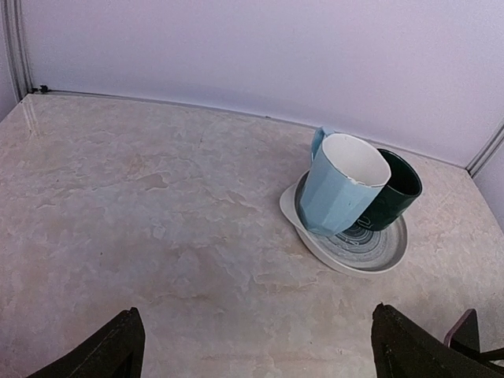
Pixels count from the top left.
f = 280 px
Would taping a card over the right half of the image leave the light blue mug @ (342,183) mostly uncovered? no
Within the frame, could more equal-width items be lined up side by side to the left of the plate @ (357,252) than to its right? yes
